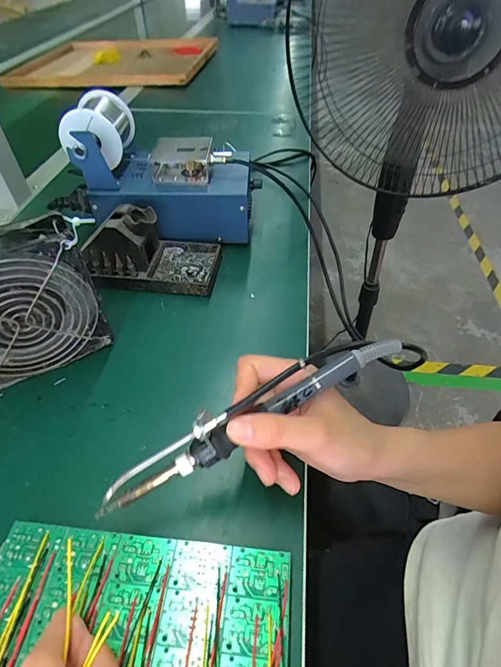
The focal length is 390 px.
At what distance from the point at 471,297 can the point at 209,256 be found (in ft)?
4.794

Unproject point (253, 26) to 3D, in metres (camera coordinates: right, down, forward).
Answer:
(0.011, -1.196, 1.515)

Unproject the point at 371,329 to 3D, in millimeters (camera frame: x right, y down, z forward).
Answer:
(445, -15, 1426)

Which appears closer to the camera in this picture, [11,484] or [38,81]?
[11,484]

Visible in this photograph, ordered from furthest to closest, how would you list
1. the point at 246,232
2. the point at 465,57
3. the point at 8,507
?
the point at 465,57
the point at 246,232
the point at 8,507

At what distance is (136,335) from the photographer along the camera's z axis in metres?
0.377

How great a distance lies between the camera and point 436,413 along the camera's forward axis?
1164mm

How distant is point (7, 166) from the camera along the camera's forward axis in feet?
1.689

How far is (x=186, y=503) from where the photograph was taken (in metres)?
0.318

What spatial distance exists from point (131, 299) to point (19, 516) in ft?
0.721

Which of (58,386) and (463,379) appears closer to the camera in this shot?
(58,386)

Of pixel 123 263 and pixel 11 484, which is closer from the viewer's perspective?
pixel 11 484

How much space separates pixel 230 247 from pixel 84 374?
0.225 metres

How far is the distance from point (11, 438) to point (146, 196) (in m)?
0.275

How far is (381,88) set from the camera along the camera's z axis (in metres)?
0.493

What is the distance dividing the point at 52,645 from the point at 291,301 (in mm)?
318

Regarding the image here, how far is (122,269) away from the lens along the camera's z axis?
1.350 feet

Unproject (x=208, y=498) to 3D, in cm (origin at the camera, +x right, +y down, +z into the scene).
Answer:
(-3.4, 13.5, 31.7)

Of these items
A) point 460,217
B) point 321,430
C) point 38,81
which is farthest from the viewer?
point 460,217

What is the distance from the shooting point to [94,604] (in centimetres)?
21.8

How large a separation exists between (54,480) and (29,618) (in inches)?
3.38

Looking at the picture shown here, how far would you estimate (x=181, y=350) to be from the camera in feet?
1.189

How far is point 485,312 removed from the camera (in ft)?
4.885
